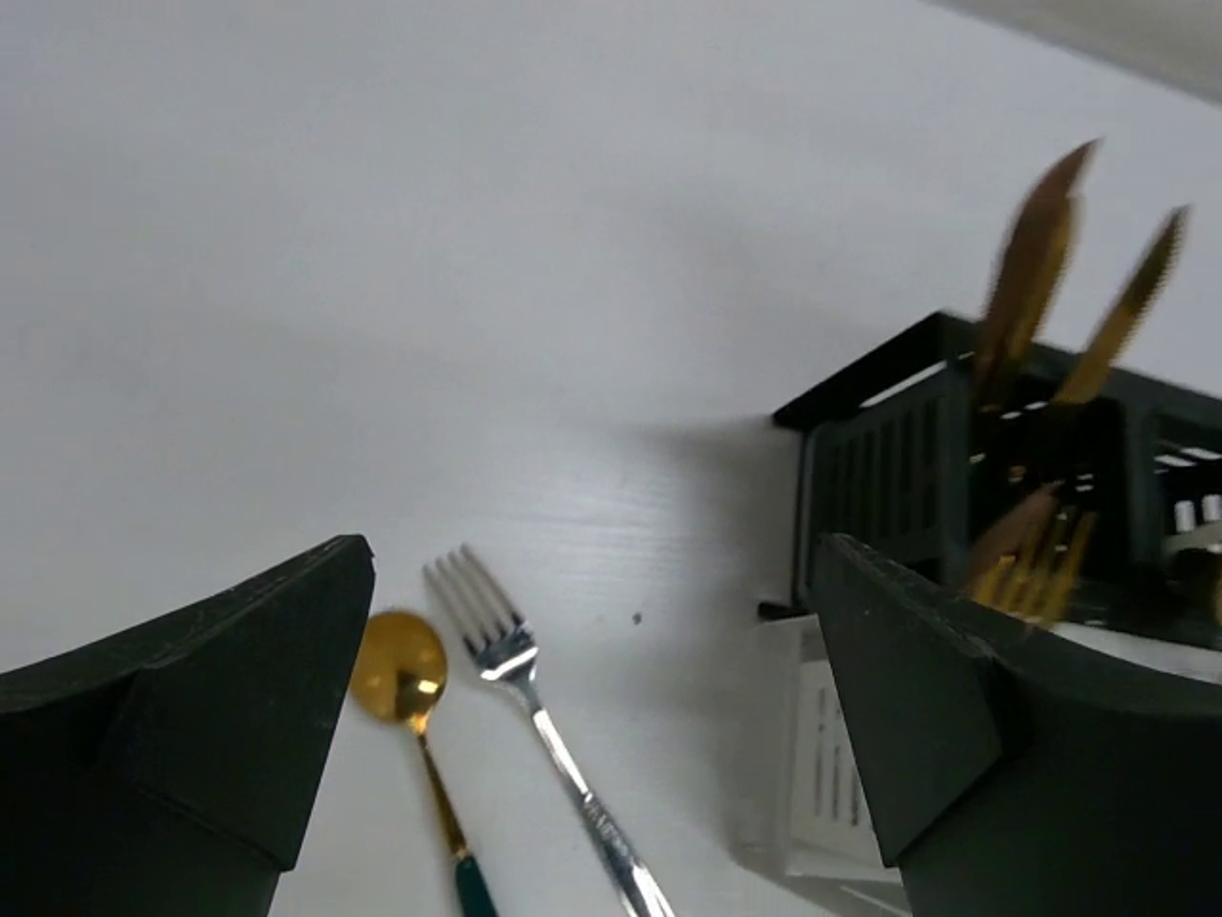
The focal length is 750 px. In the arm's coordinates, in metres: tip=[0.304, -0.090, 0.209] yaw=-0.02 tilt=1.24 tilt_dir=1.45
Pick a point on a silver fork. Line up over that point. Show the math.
Silver fork: pixel (499, 639)
Going straight down, the gripper lands at: (474, 646)
Offset right in the picture ≈ 0.010 m
Offset up in the picture ≈ 0.003 m
Picture right, in the arm's axes = (cos(yaw), sin(yaw)) = (cos(-0.02), sin(-0.02)) = (1.000, -0.020)
Picture up, in the arm's axes = (-sin(yaw), cos(yaw)) = (0.020, 1.000)
Move = offset right · picture right + offset up · picture up = 0.010 · (1.000, -0.020) + 0.003 · (0.020, 1.000) = (0.010, 0.003) m
Goal = tip + move = (0.304, -0.090) + (0.010, 0.003) = (0.314, -0.087) m
Distance to move = √(0.010² + 0.003²) = 0.010 m
Lined up to begin with (within 0.02 m)? 0.010 < 0.02, so yes
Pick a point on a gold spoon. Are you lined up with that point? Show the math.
Gold spoon: pixel (396, 686)
Going straight down, the gripper lands at: (474, 646)
Offset right in the picture ≈ -0.031 m
Offset up in the picture ≈ -0.017 m
Picture right, in the arm's axes = (cos(yaw), sin(yaw)) = (cos(-0.02), sin(-0.02)) = (1.000, -0.020)
Picture up, in the arm's axes = (-sin(yaw), cos(yaw)) = (0.020, 1.000)
Move = offset right · picture right + offset up · picture up = -0.031 · (1.000, -0.020) + (-0.017) · (0.020, 1.000) = (-0.031, -0.016) m
Goal = tip + move = (0.304, -0.090) + (-0.031, -0.016) = (0.273, -0.106) m
Distance to move = √((-0.031)² + (-0.016)²) = 0.035 m
Lined up (within 0.02 m)? 0.035 ≥ 0.02, so no
